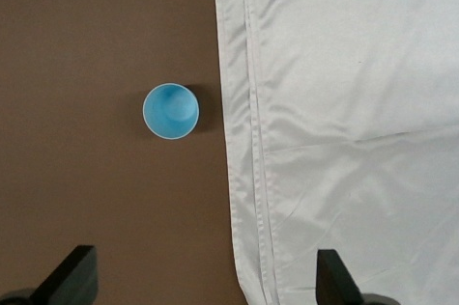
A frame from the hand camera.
the small light-blue plastic cup near (171,111) relative to gripper = 8.4 cm to the left; 4.6 cm up; 43.3 cm forward.
